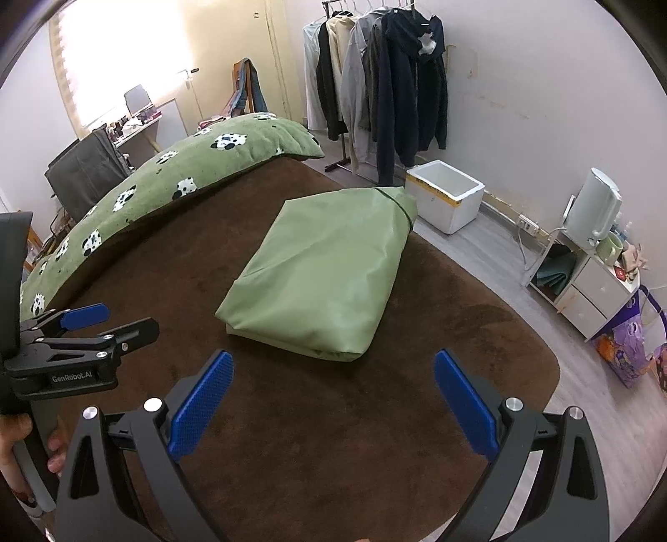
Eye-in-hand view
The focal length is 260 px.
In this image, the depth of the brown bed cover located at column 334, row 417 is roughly 33.0 cm.
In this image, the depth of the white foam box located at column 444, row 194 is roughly 101.8 cm.
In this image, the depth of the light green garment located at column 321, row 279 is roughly 39.5 cm.
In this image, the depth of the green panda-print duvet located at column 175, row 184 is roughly 68.1 cm.
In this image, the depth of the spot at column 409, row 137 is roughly 100.5 cm.
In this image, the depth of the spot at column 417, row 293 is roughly 43.6 cm.
